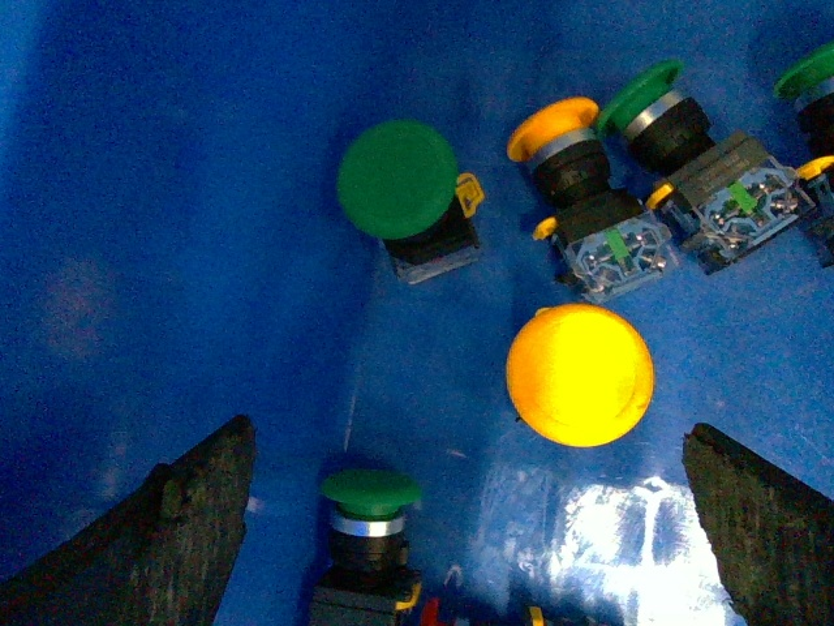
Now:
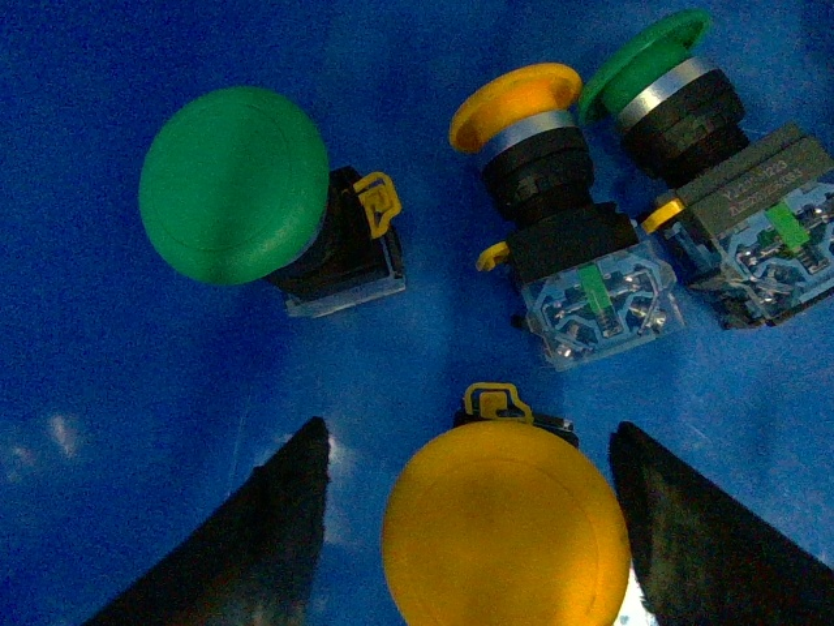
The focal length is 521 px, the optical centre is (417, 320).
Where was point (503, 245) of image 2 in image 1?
[553, 219]
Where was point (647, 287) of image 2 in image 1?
[651, 241]
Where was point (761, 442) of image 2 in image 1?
[740, 351]
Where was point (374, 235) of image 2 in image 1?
[466, 215]
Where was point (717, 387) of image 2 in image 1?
[706, 316]
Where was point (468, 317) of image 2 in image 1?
[524, 278]
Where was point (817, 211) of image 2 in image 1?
[761, 187]
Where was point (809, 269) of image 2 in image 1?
[758, 224]
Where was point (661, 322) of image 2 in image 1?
[663, 265]
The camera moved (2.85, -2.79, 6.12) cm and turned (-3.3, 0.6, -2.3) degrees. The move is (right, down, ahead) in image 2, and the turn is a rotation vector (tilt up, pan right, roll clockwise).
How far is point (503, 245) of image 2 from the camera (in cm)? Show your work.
In image 1: (553, 219)
Lens distortion: small
With the camera's turn undone = (553, 219) rotated by (3.3, -0.6, 2.3) degrees = (553, 193)
Shift in y = 193 - 245 = -52 px
Pixels from centre = 193 - 320 = -127 px
Depth = (focal length * move down - pixels from centre * move ahead) / shift = (521 * (-2.79) - (-127) * 6.12) / (-52) = (-1453.59 - (-777.24)) / (-52) = -676.35 / (-52) = 13.0 cm
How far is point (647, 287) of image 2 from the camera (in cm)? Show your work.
In image 1: (651, 241)
Lens distortion: small
With the camera's turn undone = (651, 241) rotated by (3.3, -0.6, 2.3) degrees = (650, 220)
Shift in y = 220 - 287 = -67 px
Pixels from centre = 220 - 320 = -100 px
Depth = (focal length * move down - pixels from centre * move ahead) / shift = (521 * (-2.79) - (-100) * 6.12) / (-67) = (-1453.59 - (-612)) / (-67) = -841.59 / (-67) = 12.6 cm
